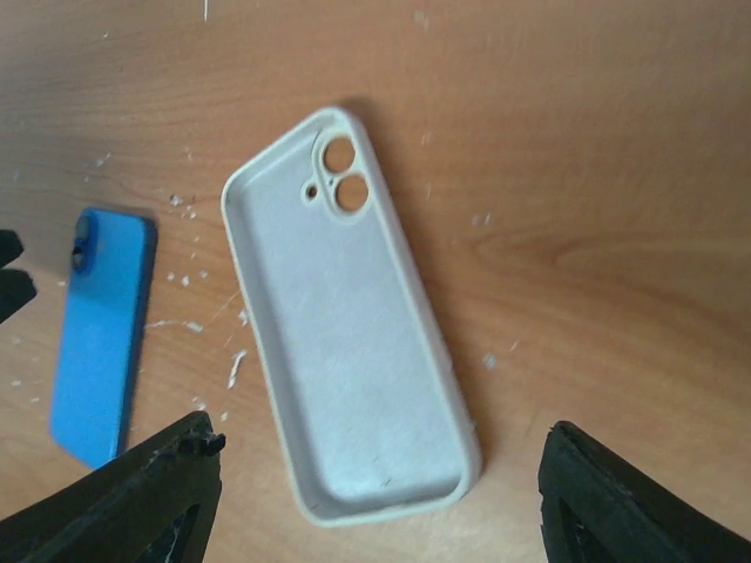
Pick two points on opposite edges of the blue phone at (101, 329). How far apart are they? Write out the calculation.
Actual size ~ 14.7 cm
Edges: (82, 459), (119, 214)
Apparent size = sqrt((119 - 82)**2 + (459 - 214)**2) = 248 px
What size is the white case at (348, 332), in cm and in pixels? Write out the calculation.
Actual size ~ 15.5 cm
Edges: (294, 128), (398, 515)
Apparent size = sqrt((398 - 294)**2 + (515 - 128)**2) = 401 px
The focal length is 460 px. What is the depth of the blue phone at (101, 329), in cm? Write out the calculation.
Depth = focal length * actual size / apparent size = 460 * 14.7 / 248 = 27.3 cm
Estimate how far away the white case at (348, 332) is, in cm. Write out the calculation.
Depth = focal length * actual size / apparent size = 460 * 15.5 / 401 = 17.8 cm
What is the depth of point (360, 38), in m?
0.185
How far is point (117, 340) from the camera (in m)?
0.252
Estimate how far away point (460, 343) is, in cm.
15.8
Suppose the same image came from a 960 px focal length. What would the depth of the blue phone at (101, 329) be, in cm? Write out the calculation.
Depth = focal length * actual size / apparent size = 960 * 14.7 / 248 = 56.9 cm
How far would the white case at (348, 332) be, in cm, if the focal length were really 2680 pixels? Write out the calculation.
Depth = focal length * actual size / apparent size = 2680 * 15.5 / 401 = 103.6 cm
